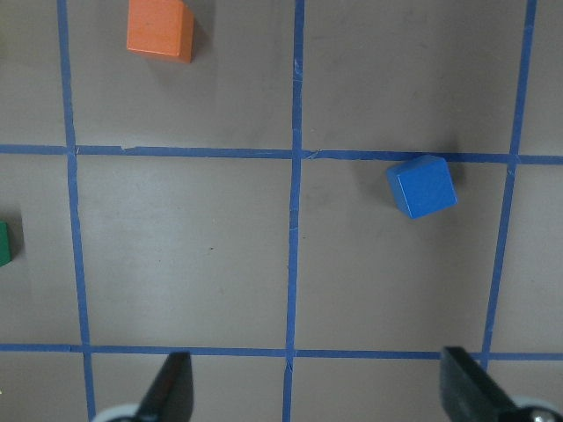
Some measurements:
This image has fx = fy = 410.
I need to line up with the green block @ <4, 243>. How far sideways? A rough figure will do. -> 33 centimetres to the left
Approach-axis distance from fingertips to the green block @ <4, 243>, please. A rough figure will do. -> Around 30 centimetres
